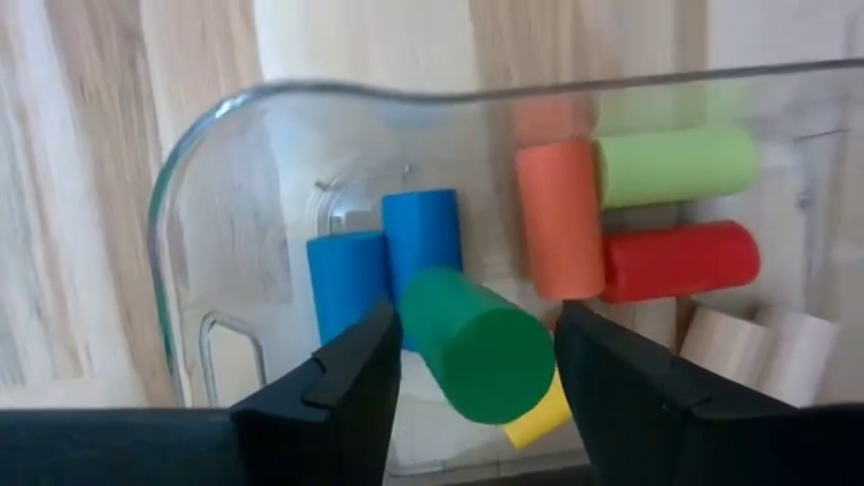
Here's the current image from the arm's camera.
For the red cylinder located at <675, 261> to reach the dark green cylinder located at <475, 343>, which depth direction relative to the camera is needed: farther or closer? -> Closer
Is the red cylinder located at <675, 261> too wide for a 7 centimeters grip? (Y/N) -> N
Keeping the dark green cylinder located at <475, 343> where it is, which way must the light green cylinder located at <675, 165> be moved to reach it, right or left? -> Left
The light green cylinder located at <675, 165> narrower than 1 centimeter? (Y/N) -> N
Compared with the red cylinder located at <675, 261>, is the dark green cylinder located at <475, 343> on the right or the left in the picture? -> Left
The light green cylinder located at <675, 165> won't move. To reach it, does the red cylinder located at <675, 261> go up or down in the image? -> Up
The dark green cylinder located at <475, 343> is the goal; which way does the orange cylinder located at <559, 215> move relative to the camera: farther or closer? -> Closer
